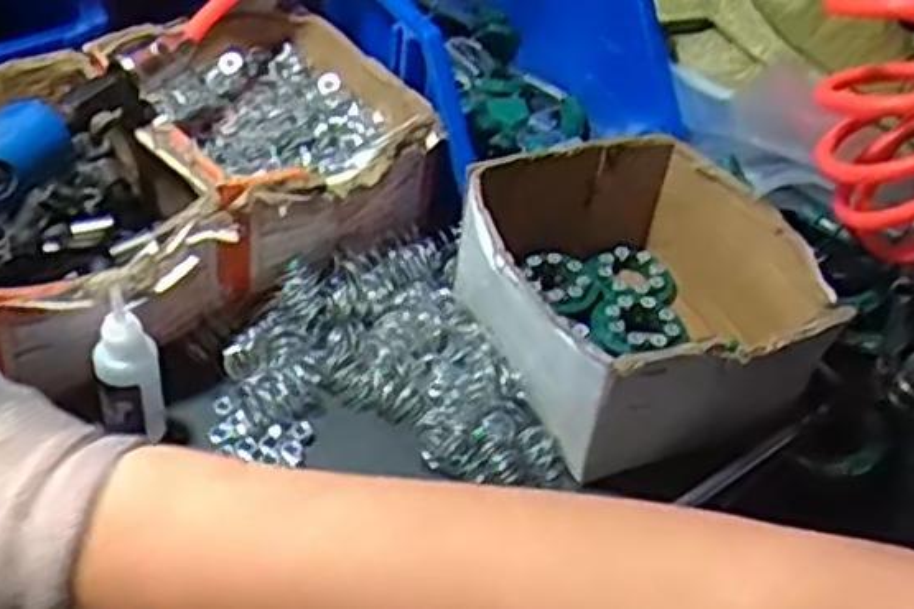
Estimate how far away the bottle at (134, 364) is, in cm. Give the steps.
Endpoints: (116, 285), (135, 433)
Actual size ~ 6.2 cm
Size in pixels = sqrt((135 - 116)**2 + (433 - 285)**2) = 149 px
Focal length ~ 1030 px
Depth = focal length * actual size / size in pixels = 1030 * 6.2 / 149 = 42.9 cm
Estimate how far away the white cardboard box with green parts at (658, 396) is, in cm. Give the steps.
Endpoints: (552, 149), (739, 435)
Actual size ~ 16.3 cm
Size in pixels = sqrt((739 - 552)**2 + (435 - 149)**2) = 342 px
Depth = focal length * actual size / size in pixels = 1030 * 16.3 / 342 = 49.1 cm
